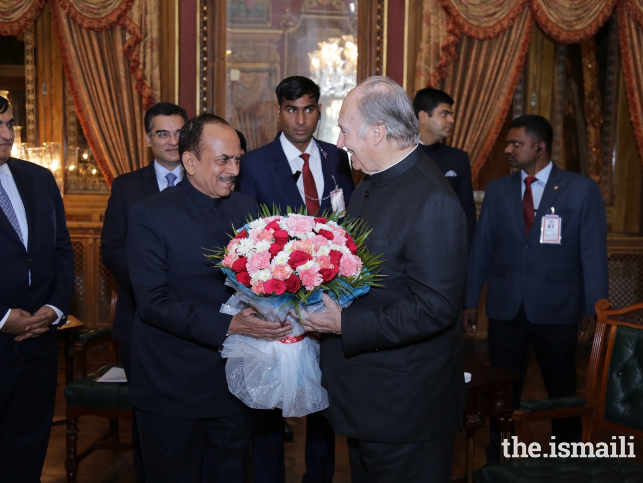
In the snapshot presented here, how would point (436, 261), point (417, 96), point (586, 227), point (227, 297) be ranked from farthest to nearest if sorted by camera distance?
point (417, 96) > point (586, 227) > point (227, 297) > point (436, 261)

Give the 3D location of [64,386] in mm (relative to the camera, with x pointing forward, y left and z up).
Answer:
(5328, 2202, -1235)

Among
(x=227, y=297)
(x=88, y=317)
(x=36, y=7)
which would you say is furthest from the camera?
(x=88, y=317)

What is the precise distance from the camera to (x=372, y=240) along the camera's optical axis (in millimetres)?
2064

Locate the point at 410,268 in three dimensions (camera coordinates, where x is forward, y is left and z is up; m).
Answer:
(1.95, -0.28, -0.08)

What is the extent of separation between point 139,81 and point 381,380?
4399 mm

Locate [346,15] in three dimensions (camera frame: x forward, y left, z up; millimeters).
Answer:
(5831, -239, 2113)

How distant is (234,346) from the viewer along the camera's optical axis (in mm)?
2208

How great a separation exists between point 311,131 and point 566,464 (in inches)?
79.9

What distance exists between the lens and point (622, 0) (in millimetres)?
5877

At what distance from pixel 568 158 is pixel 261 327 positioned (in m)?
6.12

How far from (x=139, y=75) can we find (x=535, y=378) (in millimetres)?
4519

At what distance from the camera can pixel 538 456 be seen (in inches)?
104

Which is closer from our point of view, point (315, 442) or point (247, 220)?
point (247, 220)

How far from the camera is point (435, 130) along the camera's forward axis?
13.7 feet

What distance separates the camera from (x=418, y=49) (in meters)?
5.75

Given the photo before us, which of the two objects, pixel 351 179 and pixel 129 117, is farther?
pixel 129 117

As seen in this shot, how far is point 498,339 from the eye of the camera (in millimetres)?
3662

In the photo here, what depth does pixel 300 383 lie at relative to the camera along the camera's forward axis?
7.20 ft

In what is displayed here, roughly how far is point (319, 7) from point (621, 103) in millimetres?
3660

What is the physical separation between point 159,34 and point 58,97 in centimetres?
241

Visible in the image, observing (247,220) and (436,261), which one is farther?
(247,220)

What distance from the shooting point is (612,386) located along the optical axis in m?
2.85
